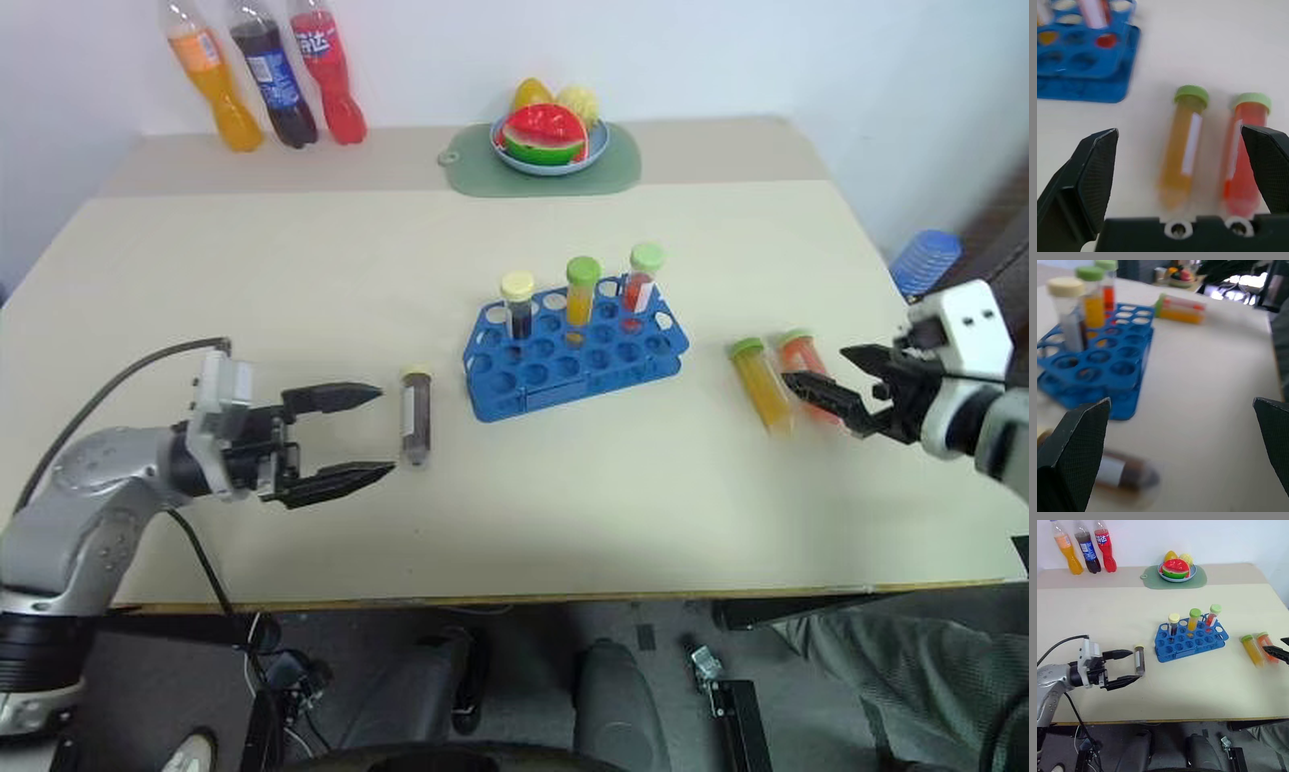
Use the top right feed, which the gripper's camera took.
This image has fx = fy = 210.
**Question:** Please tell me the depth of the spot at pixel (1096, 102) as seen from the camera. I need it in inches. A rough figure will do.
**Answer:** 9 in

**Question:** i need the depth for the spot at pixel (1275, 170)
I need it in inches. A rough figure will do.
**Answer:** 3 in

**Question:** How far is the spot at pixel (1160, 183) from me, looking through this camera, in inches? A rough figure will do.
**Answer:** 7 in

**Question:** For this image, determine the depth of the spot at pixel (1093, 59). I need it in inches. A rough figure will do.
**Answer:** 8 in

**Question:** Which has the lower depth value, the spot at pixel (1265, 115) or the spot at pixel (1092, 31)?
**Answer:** the spot at pixel (1265, 115)

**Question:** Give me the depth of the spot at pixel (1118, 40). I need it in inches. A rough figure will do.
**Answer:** 9 in

